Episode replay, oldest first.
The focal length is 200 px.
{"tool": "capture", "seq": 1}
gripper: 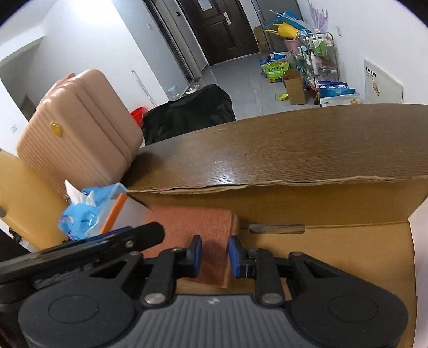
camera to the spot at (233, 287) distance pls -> about 164 millimetres
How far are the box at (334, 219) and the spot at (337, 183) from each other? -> about 50 millimetres
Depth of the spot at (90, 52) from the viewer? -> about 1788 millimetres
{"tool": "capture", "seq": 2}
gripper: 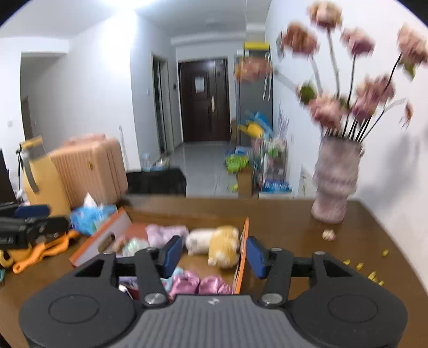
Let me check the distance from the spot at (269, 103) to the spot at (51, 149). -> about 4052 millimetres
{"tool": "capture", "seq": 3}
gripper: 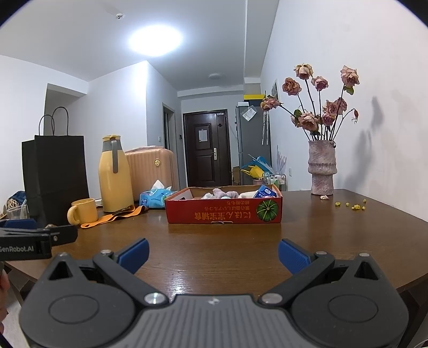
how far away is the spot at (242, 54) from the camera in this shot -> about 2837 millimetres
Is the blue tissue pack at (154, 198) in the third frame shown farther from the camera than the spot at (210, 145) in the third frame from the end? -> yep
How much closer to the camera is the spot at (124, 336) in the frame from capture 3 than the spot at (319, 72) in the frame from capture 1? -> 1284 millimetres
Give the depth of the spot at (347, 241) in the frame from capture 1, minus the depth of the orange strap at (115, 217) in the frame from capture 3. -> -480 millimetres
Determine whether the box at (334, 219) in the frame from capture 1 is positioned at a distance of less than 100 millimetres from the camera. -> nope
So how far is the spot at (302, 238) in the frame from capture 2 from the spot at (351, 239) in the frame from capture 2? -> about 146 millimetres
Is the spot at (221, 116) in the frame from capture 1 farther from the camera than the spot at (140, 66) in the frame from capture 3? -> nope
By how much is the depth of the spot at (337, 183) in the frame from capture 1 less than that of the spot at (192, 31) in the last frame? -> 1936 millimetres
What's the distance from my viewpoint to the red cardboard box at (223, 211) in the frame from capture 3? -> about 533 millimetres
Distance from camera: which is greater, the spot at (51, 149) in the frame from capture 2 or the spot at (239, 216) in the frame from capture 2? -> the spot at (51, 149) in the frame from capture 2
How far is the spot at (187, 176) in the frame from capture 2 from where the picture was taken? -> about 2981 millimetres
